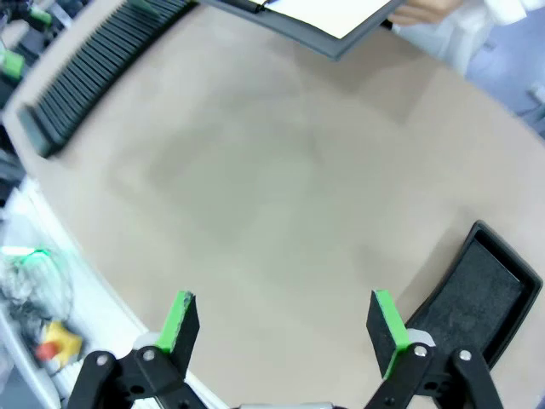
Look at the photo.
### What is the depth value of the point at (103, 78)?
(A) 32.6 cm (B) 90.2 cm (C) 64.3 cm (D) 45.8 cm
(D) 45.8 cm

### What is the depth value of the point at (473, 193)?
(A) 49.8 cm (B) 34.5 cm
(B) 34.5 cm

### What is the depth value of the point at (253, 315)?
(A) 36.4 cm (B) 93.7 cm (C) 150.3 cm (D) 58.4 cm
(A) 36.4 cm

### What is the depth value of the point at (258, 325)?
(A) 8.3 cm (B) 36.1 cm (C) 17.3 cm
(B) 36.1 cm

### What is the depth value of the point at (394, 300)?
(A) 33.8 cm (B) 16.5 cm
(A) 33.8 cm

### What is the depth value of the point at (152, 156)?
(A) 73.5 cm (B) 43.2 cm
(B) 43.2 cm

